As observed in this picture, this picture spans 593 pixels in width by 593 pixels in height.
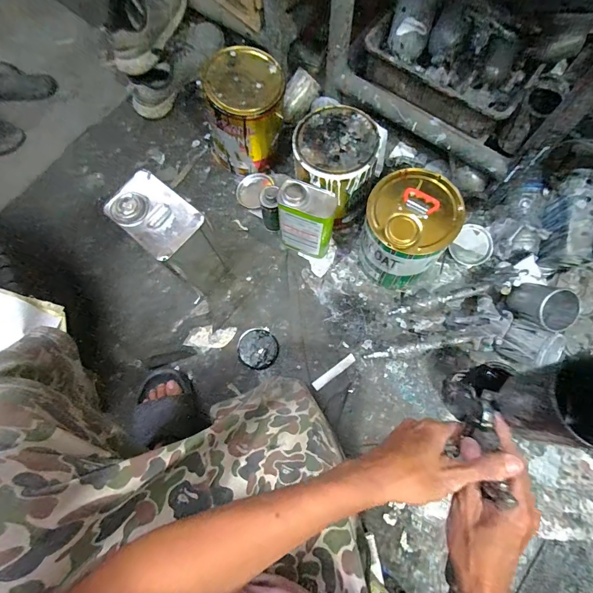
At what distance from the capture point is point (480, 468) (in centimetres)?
32.6

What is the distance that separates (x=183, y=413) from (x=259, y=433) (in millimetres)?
241

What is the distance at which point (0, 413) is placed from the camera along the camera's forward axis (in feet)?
0.923

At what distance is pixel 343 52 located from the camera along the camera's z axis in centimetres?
73.5

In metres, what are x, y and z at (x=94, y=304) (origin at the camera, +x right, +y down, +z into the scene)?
(-0.434, 0.018, 0.766)

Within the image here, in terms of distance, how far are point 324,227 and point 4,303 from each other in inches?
21.30

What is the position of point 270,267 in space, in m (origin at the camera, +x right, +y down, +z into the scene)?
(-0.058, -0.066, 0.808)

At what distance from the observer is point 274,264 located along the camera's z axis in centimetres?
80.9

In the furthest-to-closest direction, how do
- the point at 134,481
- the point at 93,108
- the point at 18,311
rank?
the point at 93,108 → the point at 18,311 → the point at 134,481

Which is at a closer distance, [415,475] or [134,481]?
[415,475]

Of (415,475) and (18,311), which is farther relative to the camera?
(18,311)

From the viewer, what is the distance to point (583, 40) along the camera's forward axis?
0.638 m

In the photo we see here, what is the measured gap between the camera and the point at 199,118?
915mm

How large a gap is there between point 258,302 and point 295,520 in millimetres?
530

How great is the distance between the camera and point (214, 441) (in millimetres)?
463

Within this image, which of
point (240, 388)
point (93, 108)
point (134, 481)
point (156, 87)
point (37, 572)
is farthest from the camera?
point (93, 108)

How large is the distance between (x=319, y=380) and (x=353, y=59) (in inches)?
28.17

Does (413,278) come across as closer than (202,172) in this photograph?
Yes

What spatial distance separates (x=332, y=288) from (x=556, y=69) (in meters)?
0.621

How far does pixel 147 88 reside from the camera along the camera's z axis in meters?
0.857

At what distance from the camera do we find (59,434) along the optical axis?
31.1 cm

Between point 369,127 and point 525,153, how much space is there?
295 millimetres

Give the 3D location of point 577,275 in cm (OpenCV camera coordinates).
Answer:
(58.9, -4.4, 75.0)
